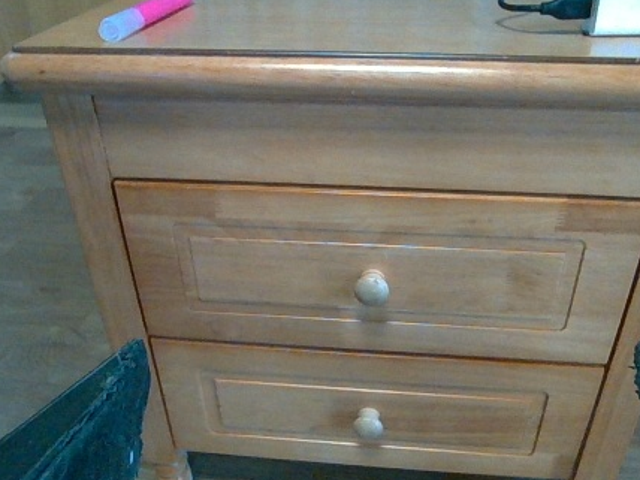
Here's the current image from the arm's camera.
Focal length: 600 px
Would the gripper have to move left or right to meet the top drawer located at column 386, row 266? right
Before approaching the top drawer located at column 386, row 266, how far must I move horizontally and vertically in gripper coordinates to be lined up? right: 29 millimetres, then down: 175 millimetres
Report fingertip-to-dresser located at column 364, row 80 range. roughly 268 millimetres
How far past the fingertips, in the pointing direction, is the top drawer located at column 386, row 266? roughly 282 millimetres
